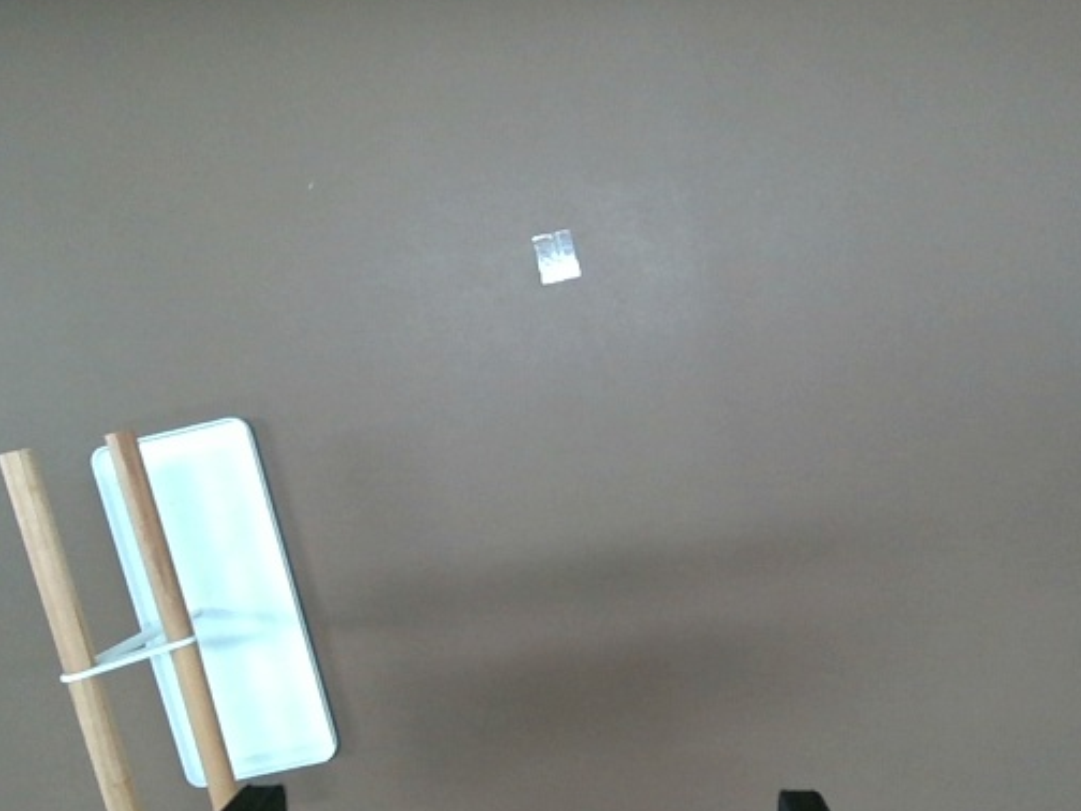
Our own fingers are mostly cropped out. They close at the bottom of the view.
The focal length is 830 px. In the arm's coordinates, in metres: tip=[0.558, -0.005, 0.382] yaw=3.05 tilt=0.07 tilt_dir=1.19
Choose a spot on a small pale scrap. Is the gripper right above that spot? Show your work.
Small pale scrap: at (560, 267)
Going straight down, the gripper lands at: (583, 498)
Error right in the image ≈ -0.011 m
Error up in the image ≈ 0.148 m
Image right, in the arm's axes = (cos(yaw), sin(yaw)) = (cos(3.05), sin(3.05)) = (-0.996, 0.091)
Image up, in the arm's axes = (-sin(yaw), cos(yaw)) = (-0.091, -0.996)
Move = error right × image right + error up × image up = -0.011 × (-0.996, 0.091) + 0.148 × (-0.091, -0.996) = (-0.003, -0.148) m
New position = tip + move = (0.558, -0.005) + (-0.003, -0.148) = (0.555, -0.153) m
Length of the move = √((-0.003)² + (-0.148)²) = 0.148 m
Lined up (within 0.02 m)? 0.148 ≥ 0.02, so no
